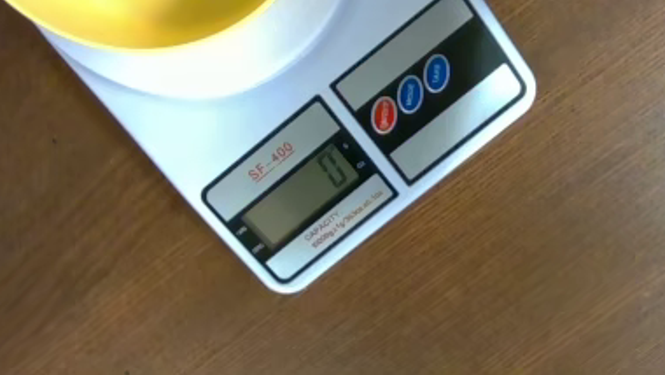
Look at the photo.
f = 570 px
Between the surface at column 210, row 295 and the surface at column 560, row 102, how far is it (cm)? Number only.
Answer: 19.1
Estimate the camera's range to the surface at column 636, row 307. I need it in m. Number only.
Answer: 0.265
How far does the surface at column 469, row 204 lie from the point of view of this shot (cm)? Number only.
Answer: 26.8
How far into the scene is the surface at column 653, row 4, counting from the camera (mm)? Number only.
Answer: 253
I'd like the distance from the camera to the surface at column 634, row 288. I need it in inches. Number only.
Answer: 10.4
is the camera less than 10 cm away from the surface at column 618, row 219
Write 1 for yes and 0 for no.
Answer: 0
